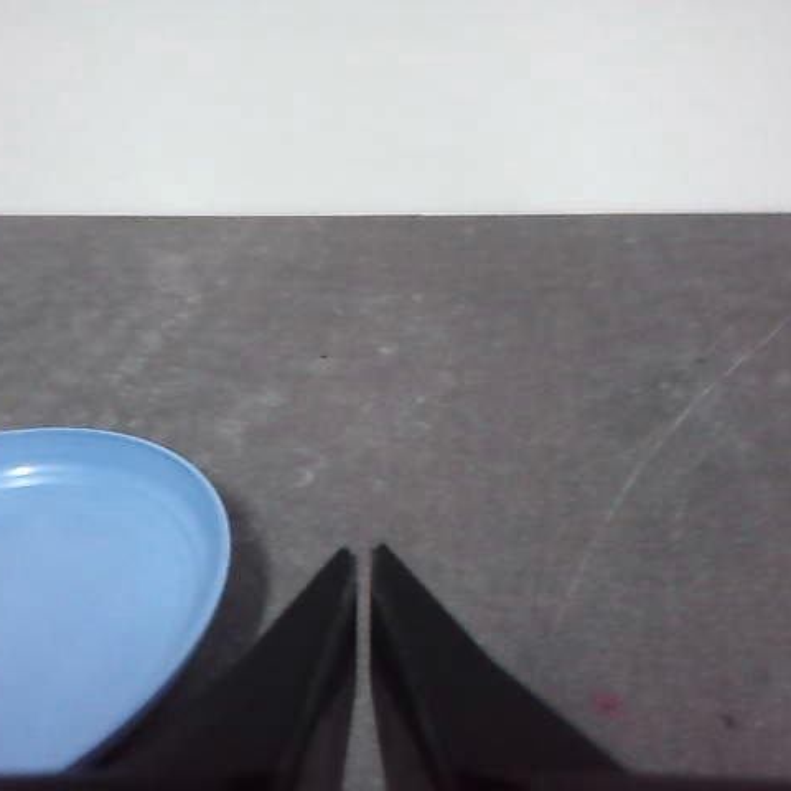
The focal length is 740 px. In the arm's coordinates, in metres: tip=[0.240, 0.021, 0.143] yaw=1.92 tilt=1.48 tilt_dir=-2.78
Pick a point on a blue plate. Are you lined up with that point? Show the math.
Blue plate: pixel (25, 580)
Going straight down, the gripper lands: below the image
Gap right in the image: about -0.146 m
Gap up in the image: about 0.135 m
Image right, in the arm's axes = (cos(yaw), sin(yaw)) = (cos(1.92), sin(1.92)) = (-0.342, 0.940)
Image up, in the arm's axes = (-sin(yaw), cos(yaw)) = (-0.940, -0.342)
Move = gap right * image right + gap up * image up = -0.146 * (-0.342, 0.940) + 0.135 * (-0.940, -0.342) = (-0.077, -0.183) m
New position = tip + move = (0.240, 0.021) + (-0.077, -0.183) = (0.163, -0.162) m
Length of the move = sqrt((-0.077)^2 + (-0.183)^2) = 0.199 m
Lined up (within 0.02 m)? 0.199 >= 0.02, so no
